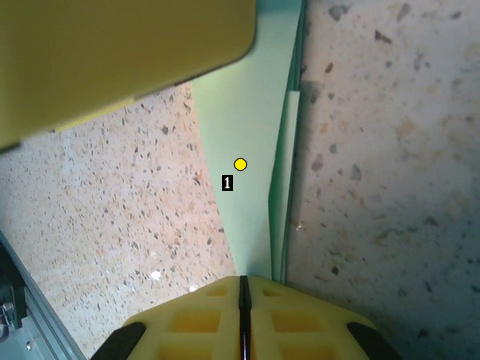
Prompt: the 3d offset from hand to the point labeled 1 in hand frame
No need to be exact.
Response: left: 0.00 m, up: 0.04 m and forward: 0.01 m

